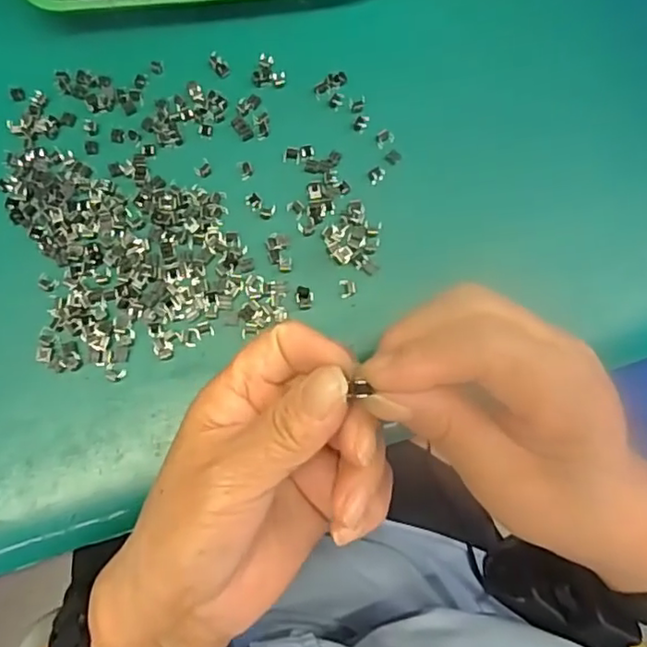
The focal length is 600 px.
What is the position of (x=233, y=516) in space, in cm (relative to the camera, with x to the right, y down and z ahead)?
(-3.2, 6.6, 21.7)

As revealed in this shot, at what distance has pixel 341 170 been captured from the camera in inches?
12.12

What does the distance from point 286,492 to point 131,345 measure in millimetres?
100

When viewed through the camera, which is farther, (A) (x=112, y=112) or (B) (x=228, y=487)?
(A) (x=112, y=112)

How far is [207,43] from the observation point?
12.08 inches

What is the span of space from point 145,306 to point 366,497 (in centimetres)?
13.7

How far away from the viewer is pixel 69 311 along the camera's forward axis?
0.28 m

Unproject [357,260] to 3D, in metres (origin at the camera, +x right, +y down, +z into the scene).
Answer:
(0.016, -0.032, 0.300)

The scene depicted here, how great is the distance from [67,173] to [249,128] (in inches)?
3.79

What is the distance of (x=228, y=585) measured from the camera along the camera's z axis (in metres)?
0.23

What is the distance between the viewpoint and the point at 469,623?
286mm

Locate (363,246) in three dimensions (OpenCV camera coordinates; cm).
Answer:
(1.9, -3.9, 30.0)

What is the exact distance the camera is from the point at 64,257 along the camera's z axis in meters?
0.28

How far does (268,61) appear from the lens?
1.019 ft

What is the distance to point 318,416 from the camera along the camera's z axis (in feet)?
0.69

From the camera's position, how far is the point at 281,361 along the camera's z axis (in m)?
0.23

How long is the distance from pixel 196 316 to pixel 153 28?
6.14 inches

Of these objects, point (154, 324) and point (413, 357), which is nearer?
point (413, 357)

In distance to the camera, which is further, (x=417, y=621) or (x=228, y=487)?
(x=417, y=621)

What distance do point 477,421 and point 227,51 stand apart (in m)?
0.23

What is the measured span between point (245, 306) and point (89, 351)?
7.6cm
